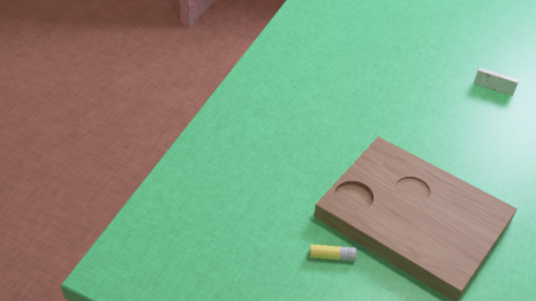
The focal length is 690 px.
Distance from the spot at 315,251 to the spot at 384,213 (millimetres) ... 93
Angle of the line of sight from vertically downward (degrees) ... 43
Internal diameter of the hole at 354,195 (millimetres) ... 45
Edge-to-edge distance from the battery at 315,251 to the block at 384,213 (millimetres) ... 14
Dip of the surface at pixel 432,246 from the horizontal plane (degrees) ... 0
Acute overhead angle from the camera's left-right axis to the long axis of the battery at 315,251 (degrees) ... 4
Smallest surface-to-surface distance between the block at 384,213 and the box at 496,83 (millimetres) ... 190
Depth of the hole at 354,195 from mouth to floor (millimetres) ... 7
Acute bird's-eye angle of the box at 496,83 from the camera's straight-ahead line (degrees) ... 65
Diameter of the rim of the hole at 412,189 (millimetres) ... 40
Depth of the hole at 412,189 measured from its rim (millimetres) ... 3
